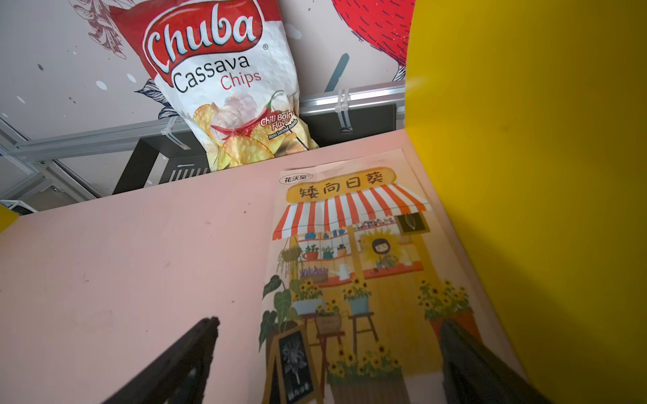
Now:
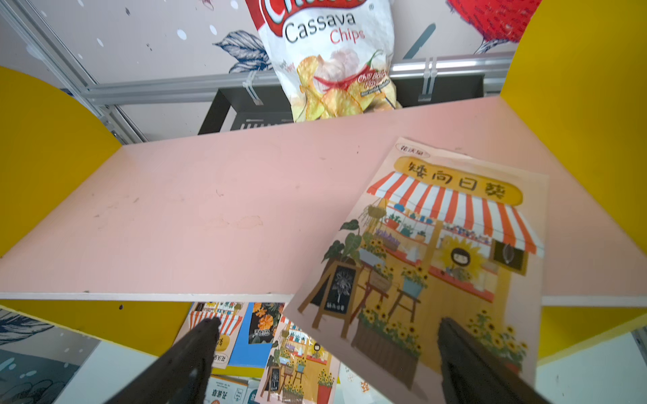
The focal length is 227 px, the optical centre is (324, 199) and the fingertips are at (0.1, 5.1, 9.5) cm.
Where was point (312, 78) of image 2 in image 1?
[210, 127]
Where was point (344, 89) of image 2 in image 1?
[246, 135]
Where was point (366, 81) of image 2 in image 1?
[271, 123]
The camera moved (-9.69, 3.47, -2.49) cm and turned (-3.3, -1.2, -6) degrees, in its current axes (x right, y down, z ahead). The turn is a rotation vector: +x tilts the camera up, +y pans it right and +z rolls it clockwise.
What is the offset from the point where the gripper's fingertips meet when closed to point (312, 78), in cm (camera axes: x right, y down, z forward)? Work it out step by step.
Match in image 1: (210, 127)
Lens distortion: small
Corrected for the turn = (210, 127) rotated by (3.3, 1.2, 6) degrees = (222, 102)
Disparity in x = 222 - 312 = -90 px
Pixels from centre = 222 - 324 = -102 px
Depth = (focal length · move right - pixels from centre · move ahead) / disparity = (227 · (-9.69) - (-102) · (-2.49)) / (-90) = (-2199.63 - 253.98) / (-90) = -2453.61 / (-90) = 27.3 cm
Right of the camera ≈ -1.4 cm
Down from the camera ≈ -13.6 cm
From the fingertips = (right, down, depth) - fingertips = (-1.4, -13.6, 27.3) - (0.1, 5.1, 9.5) = (-1.5, -18.7, 17.8) cm
Is that point where the fingertips would close? no
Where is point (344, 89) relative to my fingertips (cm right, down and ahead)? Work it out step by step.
Match in image 1: (246, 135)
Lens distortion: small
Corrected for the turn = (246, 135) rotated by (3.3, 1.2, 6) degrees = (258, 113)
Disparity in x = 258 - 344 = -86 px
Pixels from centre = 258 - 324 = -66 px
Depth = (focal length · move right - pixels from centre · move ahead) / disparity = (227 · (-9.69) - (-66) · (-2.49)) / (-86) = (-2199.63 - 164.34) / (-86) = -2363.97 / (-86) = 27.5 cm
Right of the camera ≈ 2.4 cm
Down from the camera ≈ -12.4 cm
From the fingertips = (right, down, depth) - fingertips = (2.4, -12.4, 27.5) - (0.1, 5.1, 9.5) = (2.3, -17.5, 18.0) cm
Is that point where the fingertips would close? no
